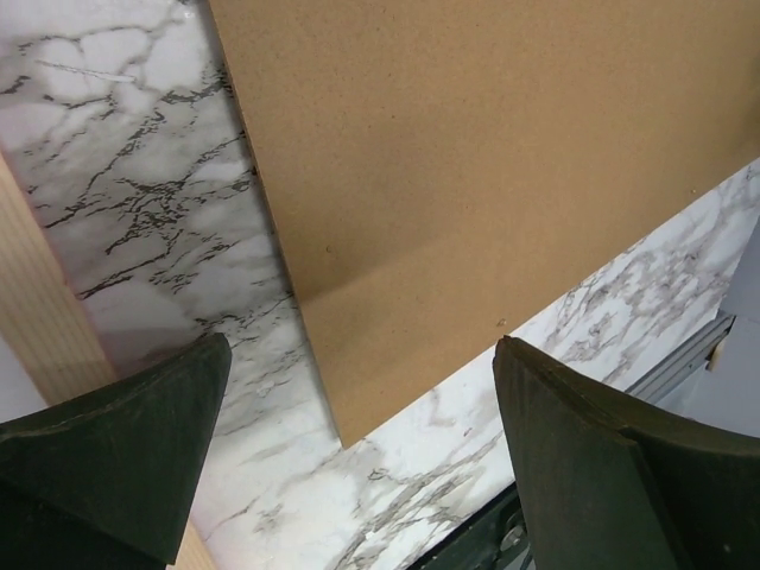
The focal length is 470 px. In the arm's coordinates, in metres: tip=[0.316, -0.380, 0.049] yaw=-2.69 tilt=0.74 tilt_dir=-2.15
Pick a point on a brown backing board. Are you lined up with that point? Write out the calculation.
Brown backing board: pixel (460, 154)
Going straight down, the gripper lands at: (315, 310)
Error right in the image ≈ 0.066 m
Error up in the image ≈ 0.047 m
Image right, in the arm's axes = (cos(yaw), sin(yaw)) = (cos(-2.69), sin(-2.69)) = (-0.900, -0.436)
Image up, in the arm's axes = (-sin(yaw), cos(yaw)) = (0.436, -0.900)
Move = error right × image right + error up × image up = 0.066 × (-0.900, -0.436) + 0.047 × (0.436, -0.900) = (-0.039, -0.071) m
Target = tip + move = (0.316, -0.380) + (-0.039, -0.071) = (0.277, -0.451) m
Distance to move = √((-0.039)² + (-0.071)²) = 0.081 m
Lined up (within 0.02 m)? 0.081 ≥ 0.02, so no
